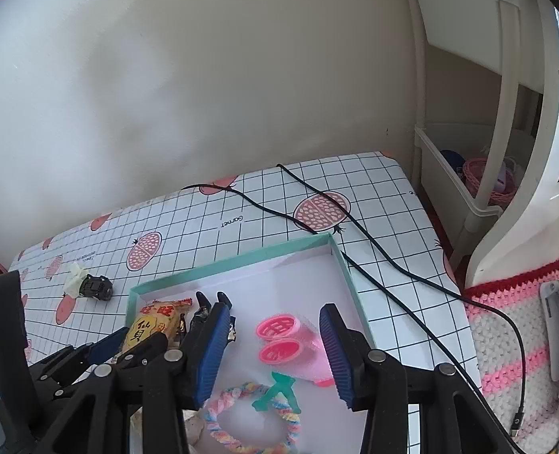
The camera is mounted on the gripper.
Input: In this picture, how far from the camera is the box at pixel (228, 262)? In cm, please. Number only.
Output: 23.8
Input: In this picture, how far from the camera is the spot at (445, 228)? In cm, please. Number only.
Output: 33.4
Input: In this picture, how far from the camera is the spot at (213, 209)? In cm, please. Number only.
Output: 34.5
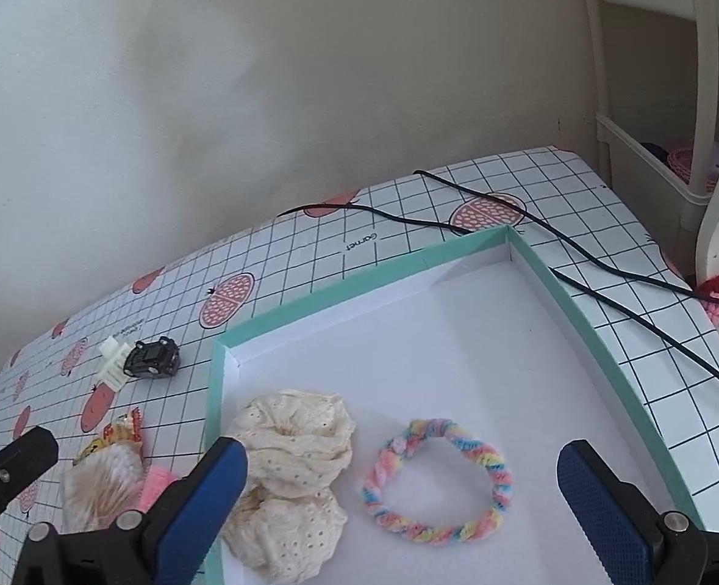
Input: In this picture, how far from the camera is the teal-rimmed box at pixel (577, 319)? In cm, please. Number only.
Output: 17.8
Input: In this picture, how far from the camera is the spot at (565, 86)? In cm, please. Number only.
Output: 36.9
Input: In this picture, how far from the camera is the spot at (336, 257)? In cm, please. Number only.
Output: 34.0
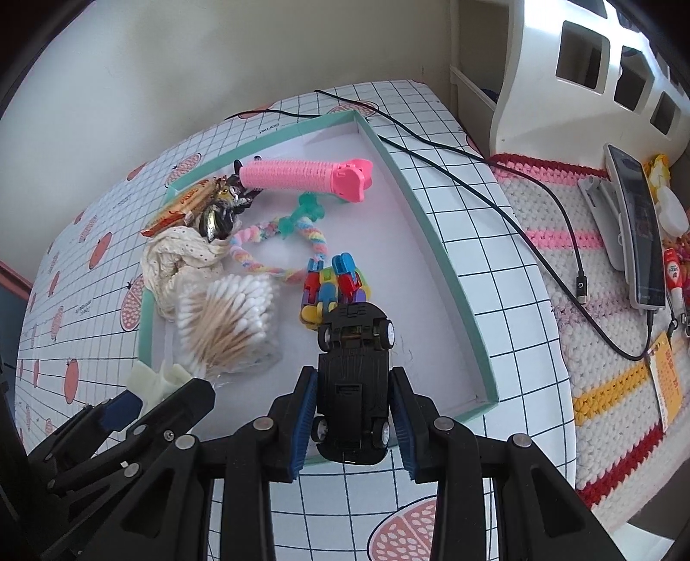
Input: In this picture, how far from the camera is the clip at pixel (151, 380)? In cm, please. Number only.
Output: 12.5
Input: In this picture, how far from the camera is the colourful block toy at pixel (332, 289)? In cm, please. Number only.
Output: 13.8
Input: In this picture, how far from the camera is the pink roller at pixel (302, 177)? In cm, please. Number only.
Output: 17.9
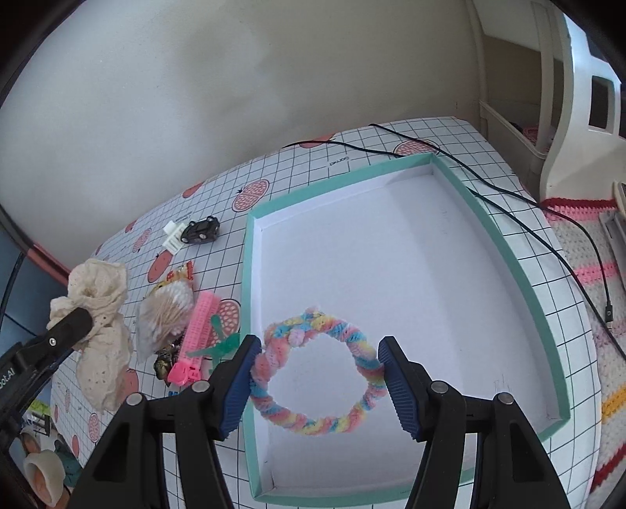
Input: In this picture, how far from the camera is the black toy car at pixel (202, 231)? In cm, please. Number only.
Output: 30.5
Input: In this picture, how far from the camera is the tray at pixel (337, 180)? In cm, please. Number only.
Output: 25.7
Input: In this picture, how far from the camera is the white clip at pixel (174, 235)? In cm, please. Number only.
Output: 33.2
